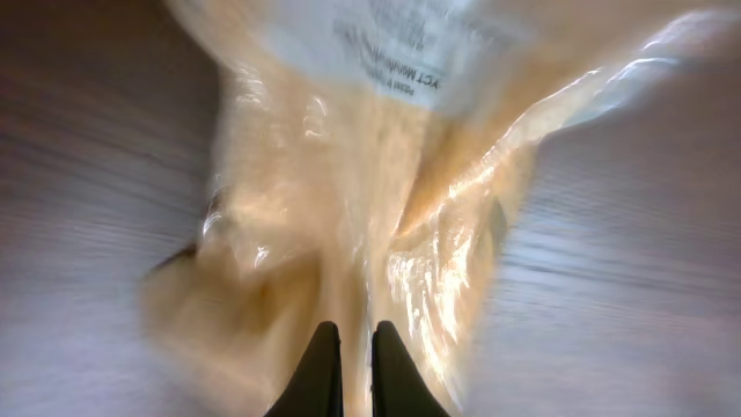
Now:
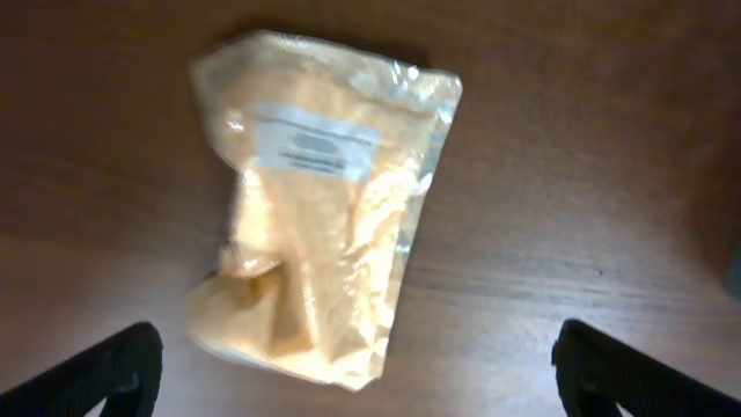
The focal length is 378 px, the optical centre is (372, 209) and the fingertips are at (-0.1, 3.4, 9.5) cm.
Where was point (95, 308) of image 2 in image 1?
out of view
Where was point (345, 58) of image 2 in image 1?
out of view
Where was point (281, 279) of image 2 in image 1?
[308, 288]
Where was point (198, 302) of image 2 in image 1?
[160, 304]
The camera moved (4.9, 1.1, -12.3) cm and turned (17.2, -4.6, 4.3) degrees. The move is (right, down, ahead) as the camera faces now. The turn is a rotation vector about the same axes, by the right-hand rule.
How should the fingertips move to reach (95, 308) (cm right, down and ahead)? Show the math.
In image 1: out of view, so can't triangulate
Depth by eye ≈ 25.2 cm
Right of the camera ≈ -18.7 cm
Down from the camera ≈ 6.7 cm
Offset = (right, down, depth) - fingertips = (-18.7, 6.7, 25.2) - (-0.1, 3.4, 9.5) = (-18.6, 3.3, 15.7) cm
Between the fingers? no
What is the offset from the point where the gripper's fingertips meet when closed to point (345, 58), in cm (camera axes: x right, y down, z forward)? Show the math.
In image 1: out of view, so can't triangulate
Depth by eye ≈ 20.4 cm
Right of the camera = (x - centre x) * depth / focal length = (345 - 372) * 20.4 / 378 = -1.5 cm
Down from the camera = (y - centre y) * depth / focal length = (58 - 209) * 20.4 / 378 = -8.1 cm
Offset = (right, down, depth) - fingertips = (-1.5, -8.1, 20.4) - (-0.1, 3.4, 9.5) = (-1.4, -11.5, 10.9) cm
Between the fingers? no
